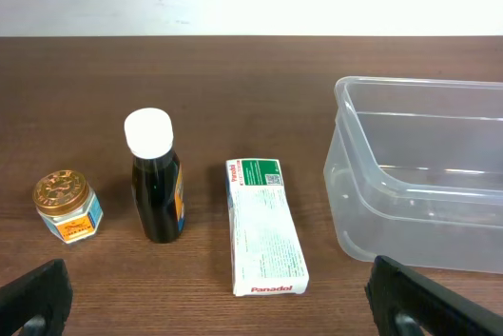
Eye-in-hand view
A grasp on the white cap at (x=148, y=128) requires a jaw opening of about 2.9cm.
